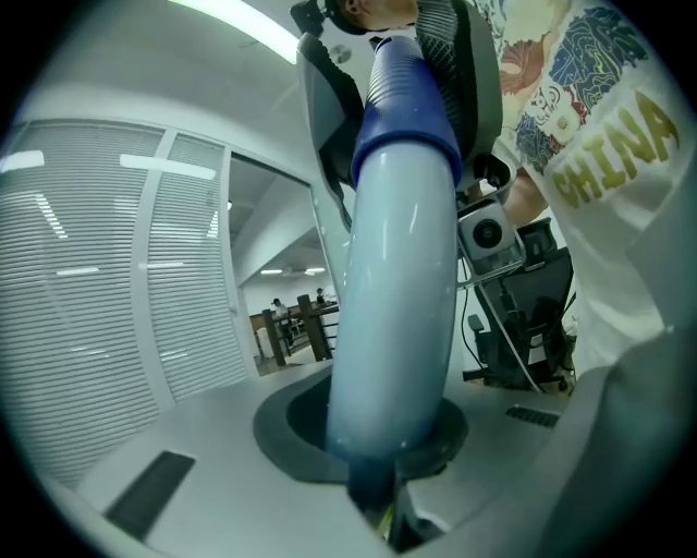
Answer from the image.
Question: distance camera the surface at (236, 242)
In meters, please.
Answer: Somewhere near 3.89 m.

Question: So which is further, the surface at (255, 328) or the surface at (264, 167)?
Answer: It would be the surface at (255, 328).

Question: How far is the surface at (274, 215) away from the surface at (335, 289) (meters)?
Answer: Around 2.25 m.

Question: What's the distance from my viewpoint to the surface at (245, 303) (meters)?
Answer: The camera is 4.02 m from the surface at (245, 303).

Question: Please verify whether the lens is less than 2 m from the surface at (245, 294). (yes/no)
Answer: No

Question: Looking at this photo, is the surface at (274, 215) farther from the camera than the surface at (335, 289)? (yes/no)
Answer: Yes

